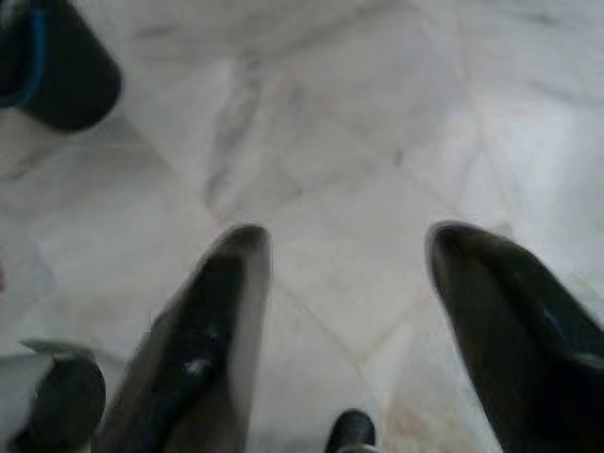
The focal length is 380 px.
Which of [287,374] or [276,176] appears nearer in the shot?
[287,374]

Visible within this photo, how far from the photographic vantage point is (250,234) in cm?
8.6

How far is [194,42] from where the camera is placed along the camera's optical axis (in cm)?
89.6

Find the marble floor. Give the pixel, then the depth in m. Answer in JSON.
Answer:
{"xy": [378, 141], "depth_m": 0.800}

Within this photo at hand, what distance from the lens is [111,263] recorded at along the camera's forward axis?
81.5 centimetres

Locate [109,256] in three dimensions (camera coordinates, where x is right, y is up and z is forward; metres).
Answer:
(-0.407, -0.075, 0.820)

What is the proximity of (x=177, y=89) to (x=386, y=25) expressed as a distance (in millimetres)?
494

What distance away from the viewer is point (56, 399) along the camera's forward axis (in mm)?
329

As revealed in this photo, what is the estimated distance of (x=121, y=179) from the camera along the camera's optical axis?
85.1cm

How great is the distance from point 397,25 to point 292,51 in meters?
0.24

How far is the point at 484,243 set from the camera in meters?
0.08

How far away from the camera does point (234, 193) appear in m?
0.81

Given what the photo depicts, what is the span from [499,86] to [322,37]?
40.2cm

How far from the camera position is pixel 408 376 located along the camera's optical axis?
0.63 metres

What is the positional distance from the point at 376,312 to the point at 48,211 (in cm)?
74.5

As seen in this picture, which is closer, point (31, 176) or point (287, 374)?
point (287, 374)

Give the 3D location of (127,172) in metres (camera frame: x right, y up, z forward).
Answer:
(-0.380, 0.109, 0.852)

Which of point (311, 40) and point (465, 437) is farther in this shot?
point (311, 40)
